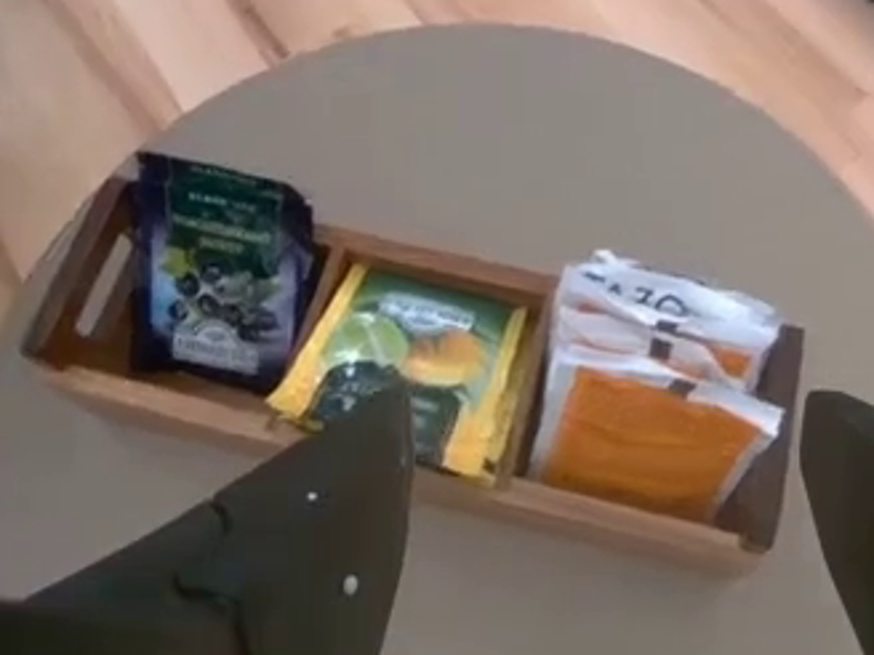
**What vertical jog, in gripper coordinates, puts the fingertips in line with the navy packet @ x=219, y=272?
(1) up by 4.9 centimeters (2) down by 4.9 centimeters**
2

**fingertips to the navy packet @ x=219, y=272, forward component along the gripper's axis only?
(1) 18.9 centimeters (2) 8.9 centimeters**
1

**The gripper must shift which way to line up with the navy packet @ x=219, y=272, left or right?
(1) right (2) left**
2

